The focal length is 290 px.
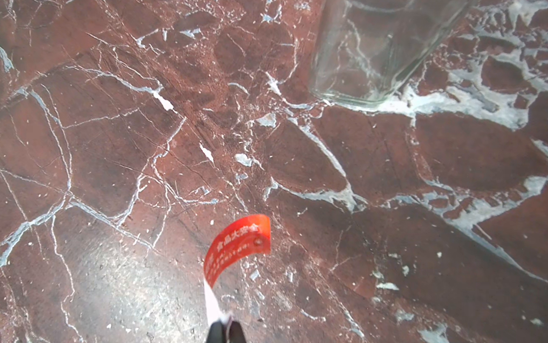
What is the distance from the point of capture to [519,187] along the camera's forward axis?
0.203 m

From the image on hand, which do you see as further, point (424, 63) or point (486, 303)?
point (424, 63)

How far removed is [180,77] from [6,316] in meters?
0.224

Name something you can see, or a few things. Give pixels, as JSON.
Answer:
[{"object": "peeled red label", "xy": [237, 247]}]

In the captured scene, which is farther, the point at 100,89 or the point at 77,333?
the point at 100,89

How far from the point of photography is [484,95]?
21.2 cm

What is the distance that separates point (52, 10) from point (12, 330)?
255mm

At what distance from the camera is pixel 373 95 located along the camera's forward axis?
20.2 centimetres

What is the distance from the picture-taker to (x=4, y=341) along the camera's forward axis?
0.189 meters

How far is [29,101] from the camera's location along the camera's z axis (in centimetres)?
21.7

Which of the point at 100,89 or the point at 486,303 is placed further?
the point at 100,89

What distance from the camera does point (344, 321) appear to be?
0.192 m

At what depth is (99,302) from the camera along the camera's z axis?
193 mm

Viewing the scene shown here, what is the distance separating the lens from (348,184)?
0.204m

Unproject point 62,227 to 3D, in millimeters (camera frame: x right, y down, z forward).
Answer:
(-168, 41, 201)

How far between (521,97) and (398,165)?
8.3 centimetres

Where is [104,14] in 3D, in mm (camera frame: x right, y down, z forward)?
(-147, -128, 227)
